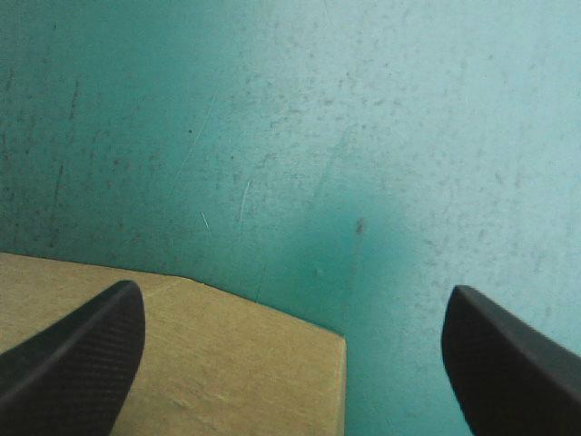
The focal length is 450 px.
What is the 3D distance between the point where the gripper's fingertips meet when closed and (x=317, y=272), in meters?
0.15

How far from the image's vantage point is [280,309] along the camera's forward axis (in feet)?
0.90

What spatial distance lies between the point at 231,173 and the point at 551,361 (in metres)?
0.22

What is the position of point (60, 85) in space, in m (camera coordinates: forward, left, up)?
(0.292, 0.148, 0.072)

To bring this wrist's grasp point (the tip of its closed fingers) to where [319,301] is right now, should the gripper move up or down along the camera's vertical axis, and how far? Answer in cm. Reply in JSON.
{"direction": "down", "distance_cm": 3.1}

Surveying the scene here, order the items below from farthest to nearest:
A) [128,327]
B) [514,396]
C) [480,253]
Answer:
[480,253] → [128,327] → [514,396]

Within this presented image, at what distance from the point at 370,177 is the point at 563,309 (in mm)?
129

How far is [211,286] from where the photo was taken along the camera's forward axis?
279 millimetres

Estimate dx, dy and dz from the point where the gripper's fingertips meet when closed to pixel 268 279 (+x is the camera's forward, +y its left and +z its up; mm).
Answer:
(151, 14, -18)

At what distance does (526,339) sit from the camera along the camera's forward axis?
3.58 inches

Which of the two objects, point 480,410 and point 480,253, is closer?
point 480,410

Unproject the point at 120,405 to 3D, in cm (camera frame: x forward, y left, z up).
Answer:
(10.9, 4.1, -5.0)

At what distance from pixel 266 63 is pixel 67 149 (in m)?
0.14

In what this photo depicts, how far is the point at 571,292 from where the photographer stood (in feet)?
0.83

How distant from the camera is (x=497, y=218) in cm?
25.6

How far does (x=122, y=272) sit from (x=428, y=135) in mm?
204

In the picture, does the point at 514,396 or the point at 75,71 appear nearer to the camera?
the point at 514,396

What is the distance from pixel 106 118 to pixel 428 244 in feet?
0.70

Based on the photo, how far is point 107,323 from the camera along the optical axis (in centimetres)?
9.9

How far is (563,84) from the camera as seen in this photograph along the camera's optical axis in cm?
25.2

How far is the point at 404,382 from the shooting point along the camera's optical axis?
0.863ft

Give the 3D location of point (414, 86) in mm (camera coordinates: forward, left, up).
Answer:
(262, -73, 64)

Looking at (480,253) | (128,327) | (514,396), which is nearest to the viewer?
(514,396)

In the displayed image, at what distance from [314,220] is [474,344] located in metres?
0.17

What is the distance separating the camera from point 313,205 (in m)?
0.27

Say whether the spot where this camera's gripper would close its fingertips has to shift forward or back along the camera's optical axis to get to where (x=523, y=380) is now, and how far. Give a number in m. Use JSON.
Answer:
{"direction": "back", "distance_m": 0.037}
